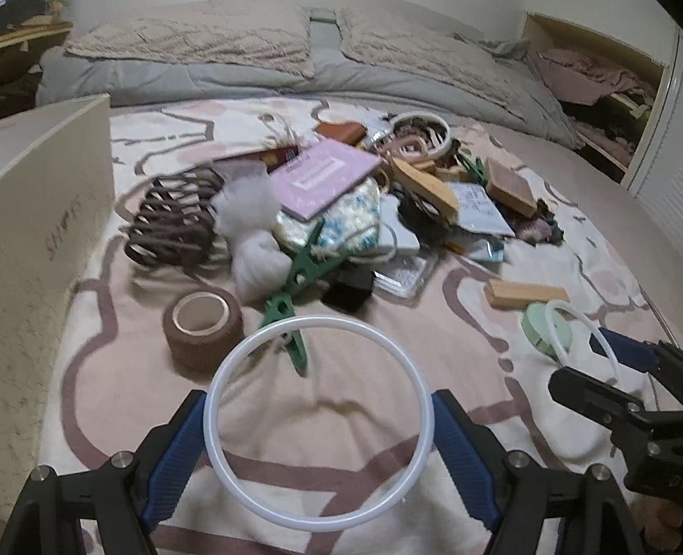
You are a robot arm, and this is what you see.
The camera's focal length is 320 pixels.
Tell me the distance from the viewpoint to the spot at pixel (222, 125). approx. 41.5 cm
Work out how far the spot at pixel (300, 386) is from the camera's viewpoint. approx. 15.2 cm
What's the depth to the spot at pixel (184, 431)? approx. 7.9 cm
